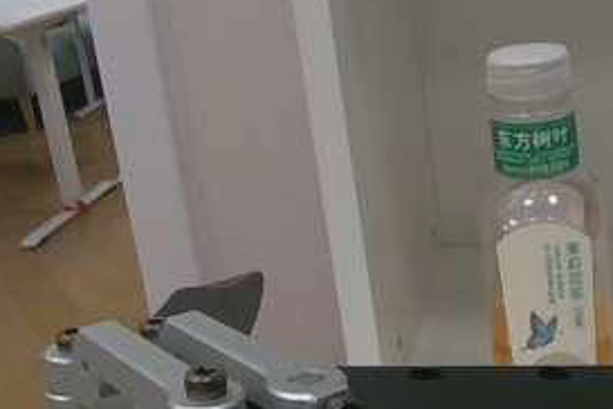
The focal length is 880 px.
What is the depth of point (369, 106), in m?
0.49
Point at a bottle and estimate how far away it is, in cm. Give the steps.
Location: (544, 252)
Endpoints: (484, 213), (598, 200)
Span in the image = √((598 - 484)² + (213 - 200)²) = 115 px
True span ≈ 5.4 cm
Distance from the camera = focal length · true span / span in the image = 880 · 5.4 / 115 = 41.3 cm
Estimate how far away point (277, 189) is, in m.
0.71
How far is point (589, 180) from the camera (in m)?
0.42
